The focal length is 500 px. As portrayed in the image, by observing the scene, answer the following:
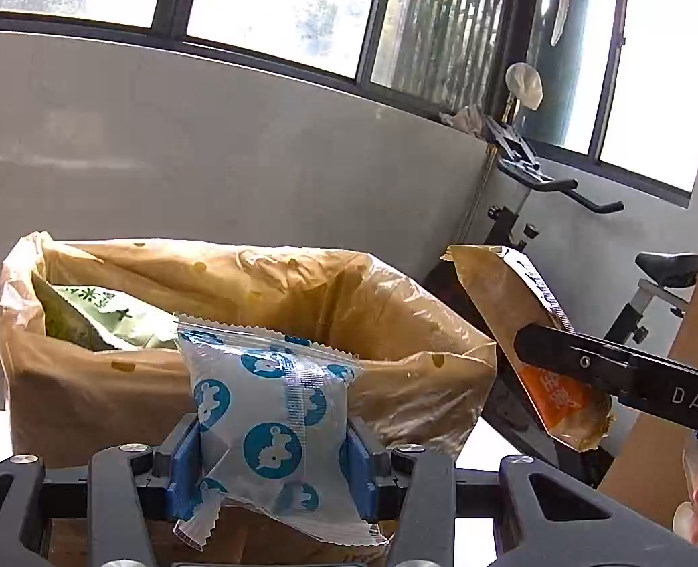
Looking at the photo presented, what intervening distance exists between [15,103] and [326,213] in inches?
42.48

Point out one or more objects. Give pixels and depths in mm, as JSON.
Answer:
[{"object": "blue-spotted snack packet", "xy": [274, 423], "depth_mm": 128}, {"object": "open bag-lined cardboard box", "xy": [146, 384], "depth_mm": 201}]

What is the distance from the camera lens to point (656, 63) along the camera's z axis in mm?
1569

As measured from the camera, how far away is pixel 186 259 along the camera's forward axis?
0.394m

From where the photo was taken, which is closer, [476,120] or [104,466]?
[104,466]

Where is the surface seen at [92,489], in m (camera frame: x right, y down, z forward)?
(-0.045, 0.037, 0.075)

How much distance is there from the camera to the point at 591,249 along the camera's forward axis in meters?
1.684

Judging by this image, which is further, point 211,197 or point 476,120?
point 476,120

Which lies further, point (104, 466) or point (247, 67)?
point (247, 67)

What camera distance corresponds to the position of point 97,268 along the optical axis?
0.352 m

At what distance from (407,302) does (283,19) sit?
1482 mm

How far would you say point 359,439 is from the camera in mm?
123

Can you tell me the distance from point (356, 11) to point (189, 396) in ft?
5.933

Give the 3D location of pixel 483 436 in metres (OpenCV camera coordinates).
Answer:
(0.196, 0.213, 0.673)

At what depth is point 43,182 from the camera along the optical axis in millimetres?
1186

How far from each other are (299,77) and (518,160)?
0.799 m

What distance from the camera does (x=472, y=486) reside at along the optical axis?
9.3 cm

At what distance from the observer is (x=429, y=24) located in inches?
75.06
